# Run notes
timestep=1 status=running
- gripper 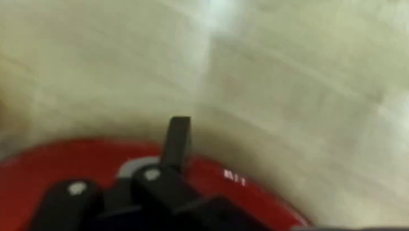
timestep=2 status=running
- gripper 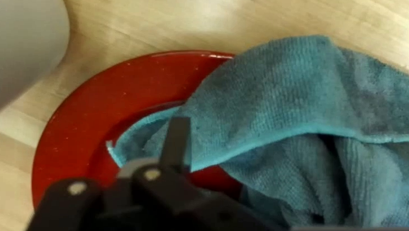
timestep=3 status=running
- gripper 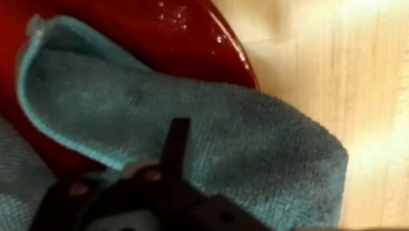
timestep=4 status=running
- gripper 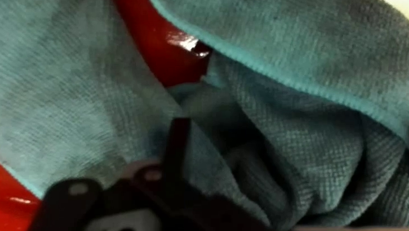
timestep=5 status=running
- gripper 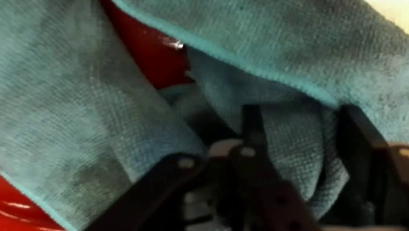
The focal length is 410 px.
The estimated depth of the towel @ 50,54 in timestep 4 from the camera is 0.165 meters.
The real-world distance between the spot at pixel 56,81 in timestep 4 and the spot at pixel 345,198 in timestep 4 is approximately 0.125 meters.
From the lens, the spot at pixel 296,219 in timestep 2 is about 0.221 meters away.
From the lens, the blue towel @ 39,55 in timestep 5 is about 0.166 meters away.
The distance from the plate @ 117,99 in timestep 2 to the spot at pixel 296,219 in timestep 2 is 0.134 meters.
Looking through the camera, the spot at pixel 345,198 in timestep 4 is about 0.165 meters away.
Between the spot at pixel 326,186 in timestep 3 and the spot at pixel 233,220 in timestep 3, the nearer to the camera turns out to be the spot at pixel 233,220 in timestep 3.
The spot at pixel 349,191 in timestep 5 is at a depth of 0.167 meters.
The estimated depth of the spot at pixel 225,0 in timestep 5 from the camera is 0.160 meters.
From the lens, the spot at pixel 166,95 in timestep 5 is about 0.209 meters away.
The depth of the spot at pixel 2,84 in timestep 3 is 0.183 meters.
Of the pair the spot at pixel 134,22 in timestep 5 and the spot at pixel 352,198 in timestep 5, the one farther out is the spot at pixel 134,22 in timestep 5.
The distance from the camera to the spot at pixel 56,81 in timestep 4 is 0.167 meters.
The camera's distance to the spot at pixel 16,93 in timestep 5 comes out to 0.168 meters.
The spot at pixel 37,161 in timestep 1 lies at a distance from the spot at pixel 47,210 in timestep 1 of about 0.120 meters.
